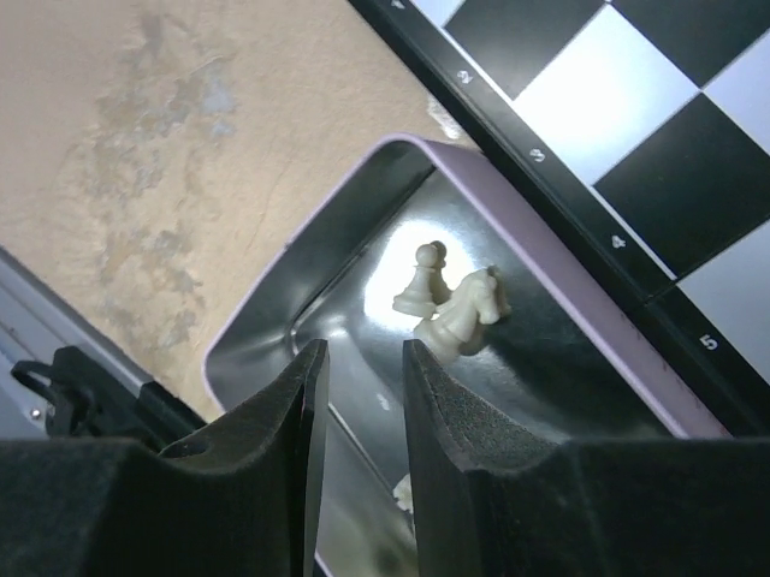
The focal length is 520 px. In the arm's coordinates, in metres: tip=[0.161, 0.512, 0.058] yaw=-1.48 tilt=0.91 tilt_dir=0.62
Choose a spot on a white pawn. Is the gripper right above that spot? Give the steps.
White pawn: pixel (415, 301)
Spot straight below the gripper: (419, 329)
Error right in the image ≈ -0.002 m
Error up in the image ≈ 0.010 m
Image right, in the arm's axes = (cos(yaw), sin(yaw)) = (cos(-1.48), sin(-1.48)) = (0.091, -0.996)
Image up, in the arm's axes = (-sin(yaw), cos(yaw)) = (0.996, 0.091)
Move = error right × image right + error up × image up = -0.002 × (0.091, -0.996) + 0.010 × (0.996, 0.091) = (0.010, 0.003) m
New position = tip + move = (0.161, 0.512) + (0.010, 0.003) = (0.171, 0.515) m
Length of the move = √(0.010² + 0.003²) = 0.010 m
Lined up (within 0.02 m)? 0.010 < 0.02, so yes
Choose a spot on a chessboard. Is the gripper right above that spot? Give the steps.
Chessboard: pixel (667, 117)
Spot straight below the gripper: (419, 329)
Error right in the image ≈ 0.070 m
Error up in the image ≈ 0.062 m
Image right, in the arm's axes = (cos(yaw), sin(yaw)) = (cos(-1.48), sin(-1.48)) = (0.091, -0.996)
Image up, in the arm's axes = (-sin(yaw), cos(yaw)) = (0.996, 0.091)
Move = error right × image right + error up × image up = 0.070 × (0.091, -0.996) + 0.062 × (0.996, 0.091) = (0.068, -0.064) m
New position = tip + move = (0.161, 0.512) + (0.068, -0.064) = (0.229, 0.448) m
Length of the move = √(0.068² + (-0.064)²) = 0.093 m
Lined up (within 0.02 m)? 0.093 ≥ 0.02, so no
